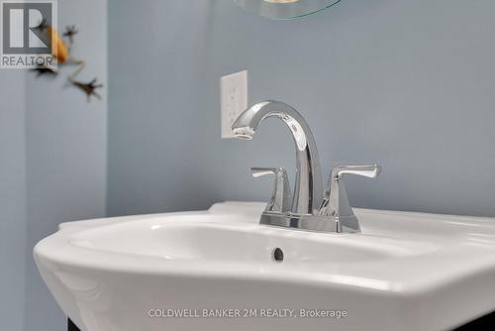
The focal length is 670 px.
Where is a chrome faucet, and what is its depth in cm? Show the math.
Location: (307, 177)
Edge pixels: (253, 106), (339, 231)
Apparent size = √((339 - 253)² + (231 - 106)²) = 152 px
Actual size ≈ 19.1 cm
Distance = focal length · actual size / apparent size = 670 · 19.1 / 152 = 84.2 cm
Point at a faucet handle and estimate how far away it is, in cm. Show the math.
Location: (341, 195)
Edge pixels: (338, 231), (355, 165)
Apparent size = √((355 - 338)² + (231 - 165)²) = 68 px
Actual size ≈ 8.2 cm
Distance = focal length · actual size / apparent size = 670 · 8.2 / 68 = 80.8 cm
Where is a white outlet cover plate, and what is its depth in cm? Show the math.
Location: (233, 99)
Edge pixels: (225, 137), (239, 71)
Apparent size = √((239 - 225)² + (137 - 71)²) = 67 px
Actual size ≈ 11.0 cm
Distance = focal length · actual size / apparent size = 670 · 11.0 / 67 = 110.0 cm
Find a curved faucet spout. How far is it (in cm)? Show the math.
Location: (303, 151)
Edge pixels: (259, 102), (321, 202)
Apparent size = √((321 - 259)² + (202 - 102)²) = 118 px
Actual size ≈ 14.9 cm
Distance = focal length · actual size / apparent size = 670 · 14.9 / 118 = 84.6 cm
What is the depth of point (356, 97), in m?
0.884
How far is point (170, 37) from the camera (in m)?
1.258
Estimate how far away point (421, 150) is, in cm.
81.3
